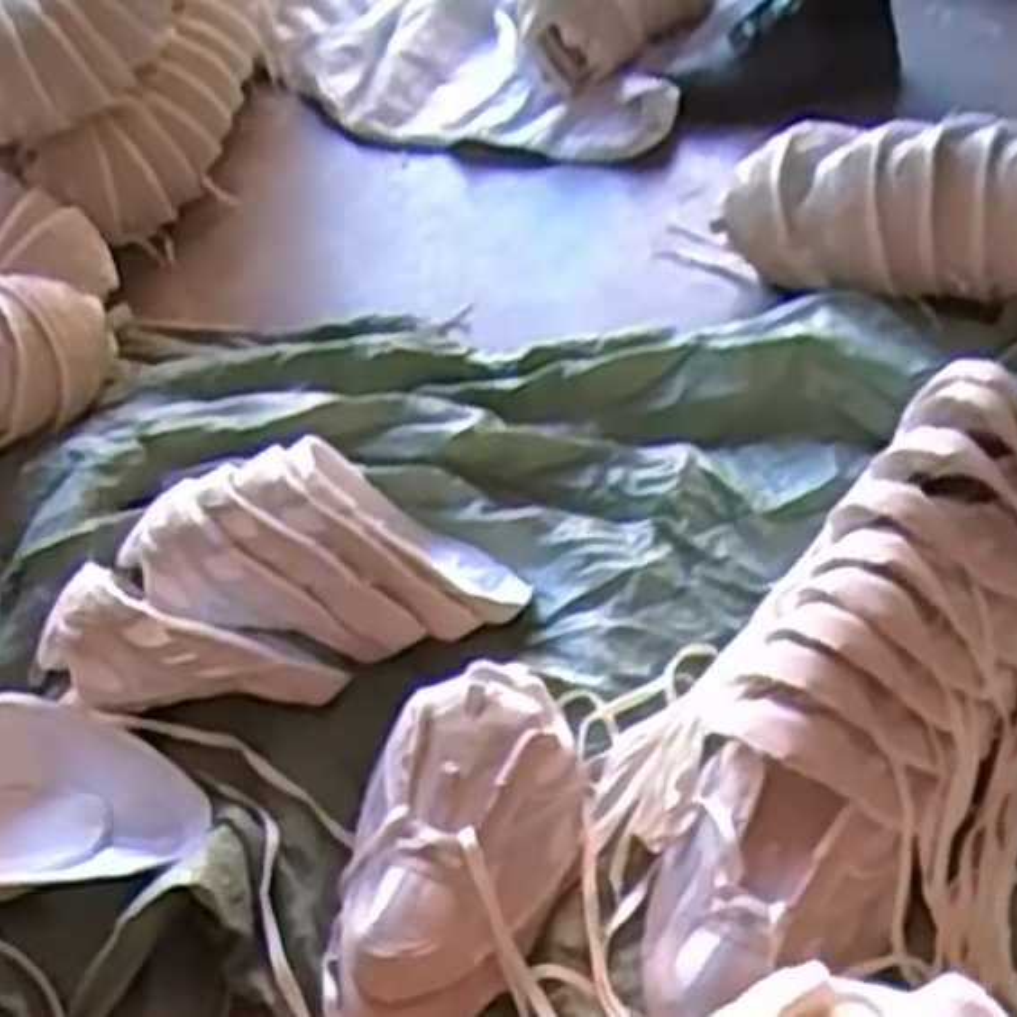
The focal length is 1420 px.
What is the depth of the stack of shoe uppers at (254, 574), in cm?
105.9
